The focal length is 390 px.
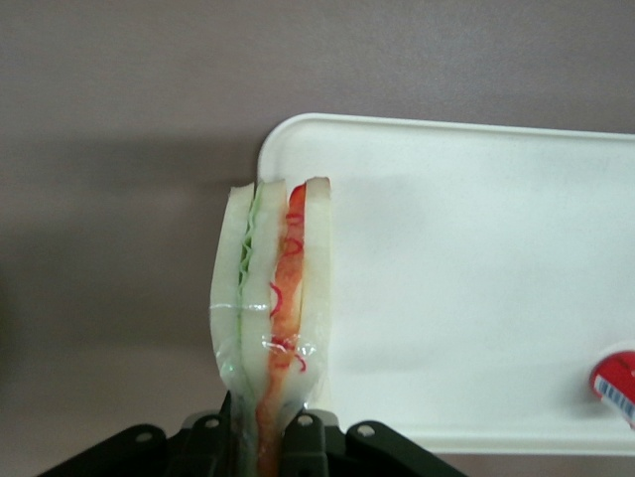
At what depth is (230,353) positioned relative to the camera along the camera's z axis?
0.420 ft

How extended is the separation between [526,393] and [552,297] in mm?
88

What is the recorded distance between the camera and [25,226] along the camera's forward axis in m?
0.265

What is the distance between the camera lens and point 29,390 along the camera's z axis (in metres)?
0.303

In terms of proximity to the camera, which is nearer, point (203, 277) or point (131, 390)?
point (203, 277)

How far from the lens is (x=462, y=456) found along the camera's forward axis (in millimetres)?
341

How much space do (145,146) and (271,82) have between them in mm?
93

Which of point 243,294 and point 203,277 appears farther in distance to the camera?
point 203,277

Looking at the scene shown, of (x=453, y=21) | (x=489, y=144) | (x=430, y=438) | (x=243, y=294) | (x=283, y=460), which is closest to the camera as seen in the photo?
(x=283, y=460)

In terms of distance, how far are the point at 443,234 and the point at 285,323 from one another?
0.598 feet

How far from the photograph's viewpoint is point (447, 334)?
0.304 meters

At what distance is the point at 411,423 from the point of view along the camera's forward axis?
12.85 inches

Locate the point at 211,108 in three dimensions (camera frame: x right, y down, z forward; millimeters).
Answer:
(-70, -87, 247)

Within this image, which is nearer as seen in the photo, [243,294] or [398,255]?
[243,294]

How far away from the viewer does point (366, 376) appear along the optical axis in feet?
1.018

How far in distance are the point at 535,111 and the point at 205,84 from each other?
0.714 ft

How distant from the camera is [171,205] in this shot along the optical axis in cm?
26.5

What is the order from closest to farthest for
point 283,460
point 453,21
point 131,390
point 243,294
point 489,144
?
point 283,460, point 243,294, point 453,21, point 489,144, point 131,390

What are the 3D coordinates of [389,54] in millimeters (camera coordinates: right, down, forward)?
(44, -120, 242)

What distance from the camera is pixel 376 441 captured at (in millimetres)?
103

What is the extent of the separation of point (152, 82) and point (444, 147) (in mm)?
195

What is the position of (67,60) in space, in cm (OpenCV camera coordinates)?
(-15.6, -11.3, 23.6)

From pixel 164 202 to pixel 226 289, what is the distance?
0.151m
